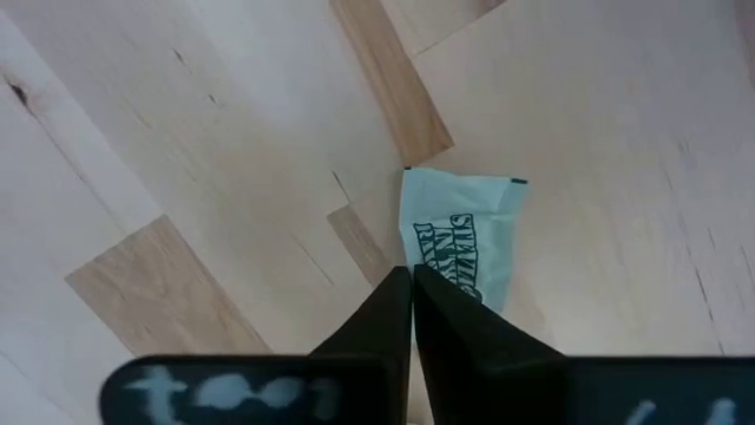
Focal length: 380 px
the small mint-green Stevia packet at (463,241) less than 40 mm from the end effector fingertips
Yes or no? yes
